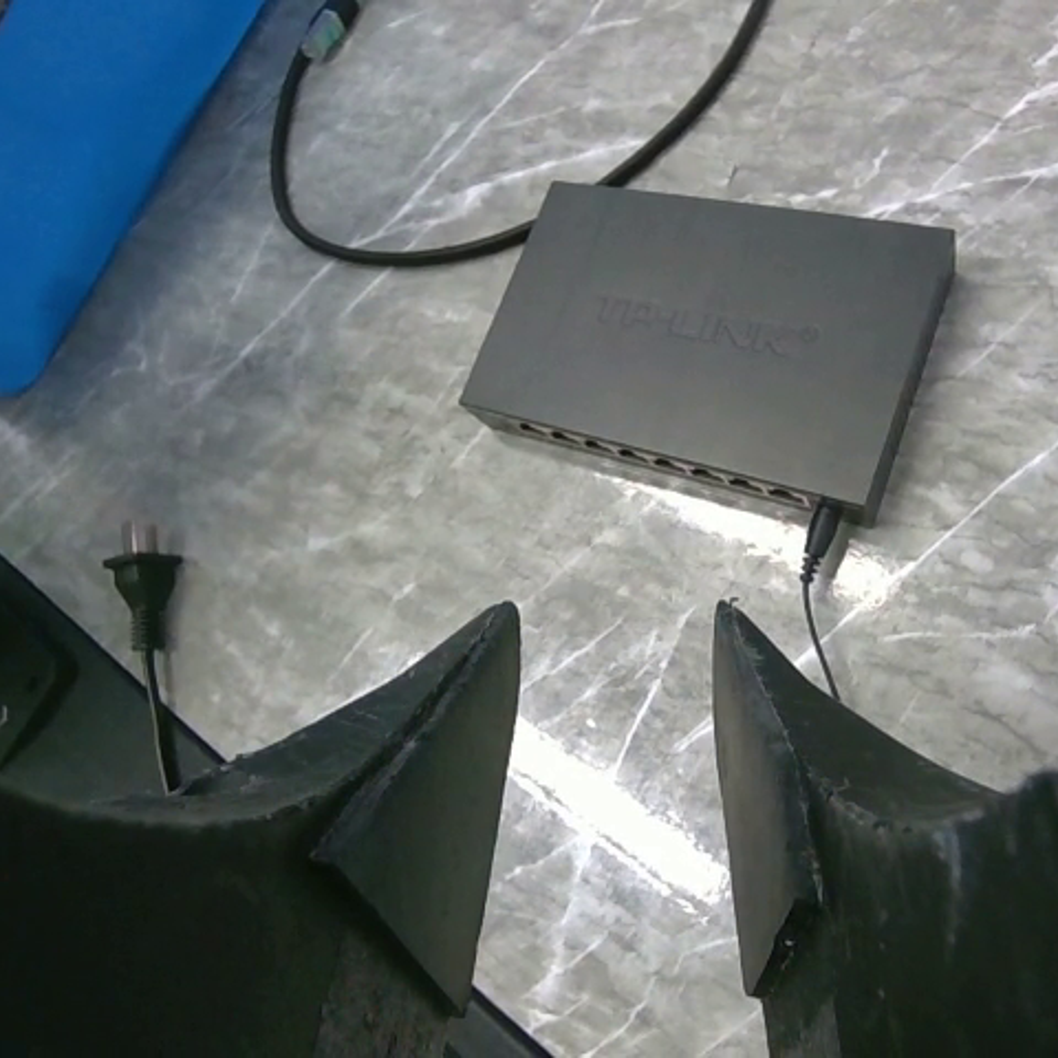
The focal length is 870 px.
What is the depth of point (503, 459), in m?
0.346
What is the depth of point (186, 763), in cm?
35.7
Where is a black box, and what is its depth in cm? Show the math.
Position in the image: (737, 347)
Opposite edges: (671, 471), (741, 205)
Size in pixels = √((741 − 671)² + (471 − 205)²) = 275 px
True size ≈ 10.1 cm
Depth = focal length × true size / size in pixels = 870 × 10.1 / 275 = 32.0 cm
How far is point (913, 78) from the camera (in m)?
0.333
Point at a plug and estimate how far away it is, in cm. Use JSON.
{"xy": [144, 571], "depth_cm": 37.3}
